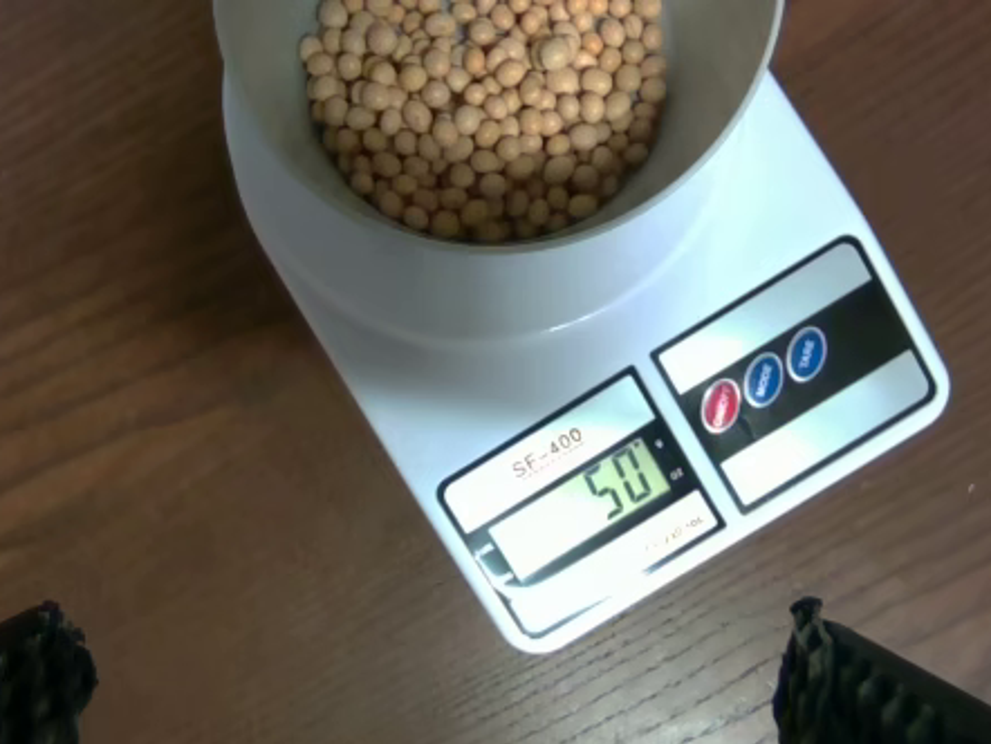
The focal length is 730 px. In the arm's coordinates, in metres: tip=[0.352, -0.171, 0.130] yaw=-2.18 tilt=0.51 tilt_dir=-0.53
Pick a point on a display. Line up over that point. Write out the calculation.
Display: pixel (604, 494)
Going straight down, the gripper lands at: (451, 543)
Offset right in the image ≈ 0.044 m
Offset up in the image ≈ 0.015 m
Image right, in the arm's axes = (cos(yaw), sin(yaw)) = (cos(-2.18), sin(-2.18)) = (-0.572, -0.820)
Image up, in the arm's axes = (-sin(yaw), cos(yaw)) = (0.820, -0.572)
Move = offset right × image right + offset up × image up = 0.044 × (-0.572, -0.820) + 0.015 × (0.820, -0.572) = (-0.013, -0.045) m
Goal = tip + move = (0.352, -0.171) + (-0.013, -0.045) = (0.339, -0.216) m
Length of the move = √((-0.013)² + (-0.045)²) = 0.047 m
Lined up before moving (within 0.02 m)? 0.047 ≥ 0.02, so no
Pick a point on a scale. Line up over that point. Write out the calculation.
Scale: pixel (615, 435)
Going straight down, the gripper lands at: (451, 543)
Offset right in the image ≈ 0.046 m
Offset up in the image ≈ 0.032 m
Image right, in the arm's axes = (cos(yaw), sin(yaw)) = (cos(-2.18), sin(-2.18)) = (-0.572, -0.820)
Image up, in the arm's axes = (-sin(yaw), cos(yaw)) = (0.820, -0.572)
Move = offset right × image right + offset up × image up = 0.046 × (-0.572, -0.820) + 0.032 × (0.820, -0.572) = (0.000, -0.056) m
Goal = tip + move = (0.352, -0.171) + (0.000, -0.056) = (0.352, -0.227) m
Length of the move = √(0.000² + (-0.056)²) = 0.056 m
Lined up before moving (within 0.02 m)? 0.056 ≥ 0.02, so no
